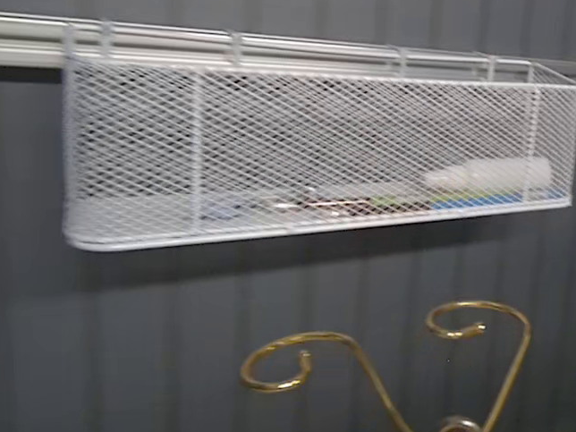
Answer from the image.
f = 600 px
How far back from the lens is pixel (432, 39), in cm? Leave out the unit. 56.2
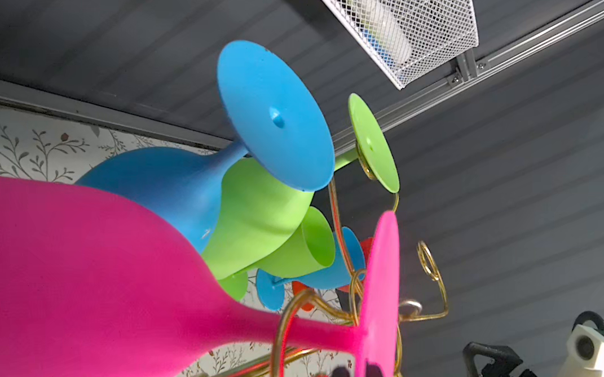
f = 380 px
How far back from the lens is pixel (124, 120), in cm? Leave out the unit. 55.6
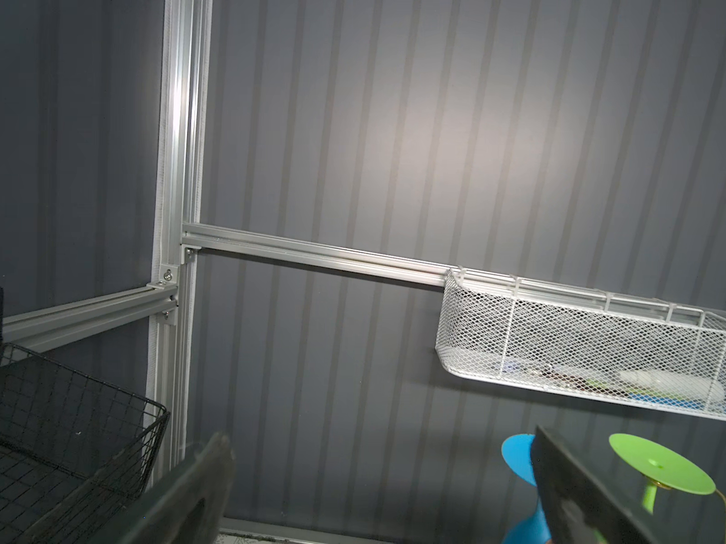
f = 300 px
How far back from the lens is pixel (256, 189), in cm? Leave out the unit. 50.2
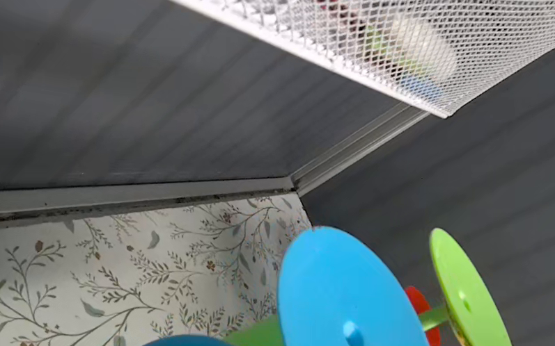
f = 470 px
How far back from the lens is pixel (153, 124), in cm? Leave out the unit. 49.2
